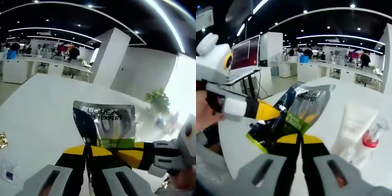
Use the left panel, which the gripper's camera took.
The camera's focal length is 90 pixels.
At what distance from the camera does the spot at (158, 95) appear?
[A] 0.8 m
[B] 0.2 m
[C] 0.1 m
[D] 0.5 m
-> A
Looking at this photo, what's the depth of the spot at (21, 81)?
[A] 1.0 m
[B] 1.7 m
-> B
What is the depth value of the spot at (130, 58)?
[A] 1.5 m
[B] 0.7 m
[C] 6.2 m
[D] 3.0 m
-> D
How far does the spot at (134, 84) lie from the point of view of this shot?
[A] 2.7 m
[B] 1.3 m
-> A
